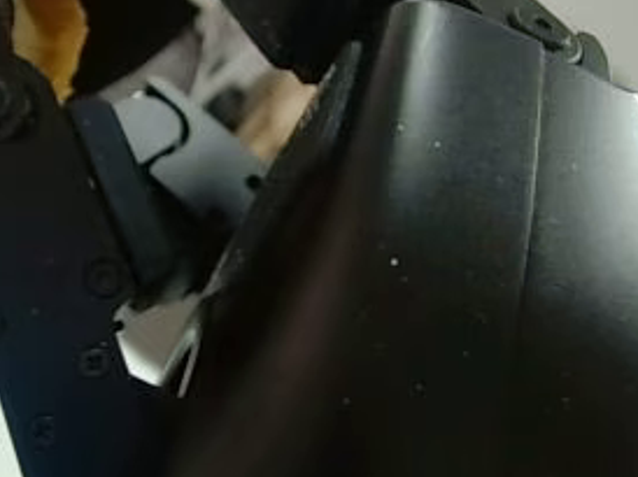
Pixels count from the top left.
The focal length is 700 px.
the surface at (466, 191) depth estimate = 67 mm
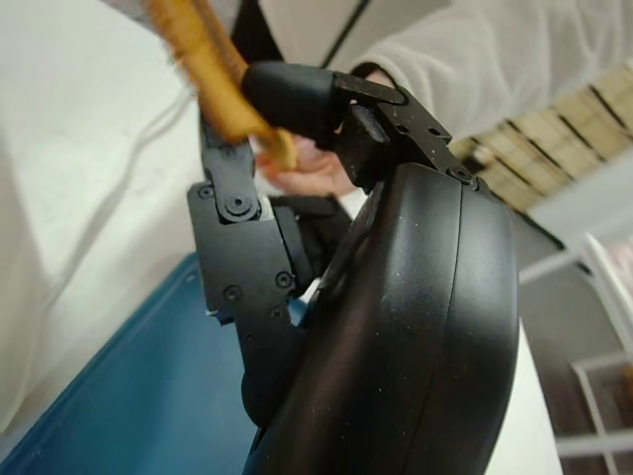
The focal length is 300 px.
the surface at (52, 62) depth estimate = 287 mm
